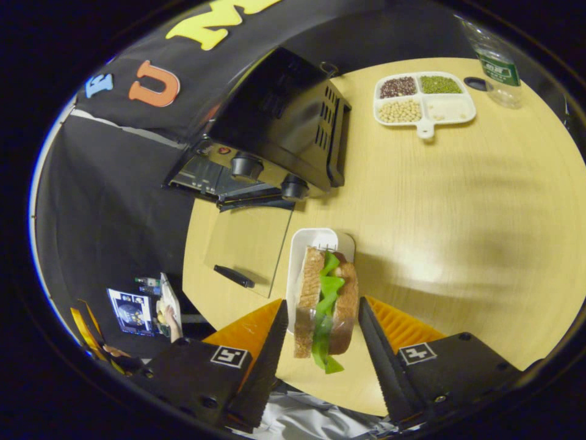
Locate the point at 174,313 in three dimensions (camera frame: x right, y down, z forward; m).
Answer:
(-0.674, 0.563, 0.803)

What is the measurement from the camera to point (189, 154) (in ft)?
0.595

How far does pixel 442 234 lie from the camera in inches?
6.30

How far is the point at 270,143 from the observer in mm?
180

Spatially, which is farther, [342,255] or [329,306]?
[342,255]

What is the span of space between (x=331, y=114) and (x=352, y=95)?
5.11 inches

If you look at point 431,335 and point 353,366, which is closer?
point 431,335

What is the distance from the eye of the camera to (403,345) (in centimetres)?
6.4

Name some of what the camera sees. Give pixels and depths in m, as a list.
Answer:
- oven (282, 131): 0.190 m
- sandwich (325, 302): 0.105 m
- divided tray (423, 98): 0.182 m

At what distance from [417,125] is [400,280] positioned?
0.724 ft

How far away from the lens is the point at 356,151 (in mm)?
267

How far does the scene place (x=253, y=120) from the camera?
0.165m

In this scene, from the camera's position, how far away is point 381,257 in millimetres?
206

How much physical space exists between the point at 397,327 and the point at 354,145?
279 mm

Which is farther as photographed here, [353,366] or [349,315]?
[353,366]

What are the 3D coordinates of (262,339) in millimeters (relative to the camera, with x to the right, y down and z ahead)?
(-19, 71, 85)

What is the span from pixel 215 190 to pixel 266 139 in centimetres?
35.5

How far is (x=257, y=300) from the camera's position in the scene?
1.148 feet
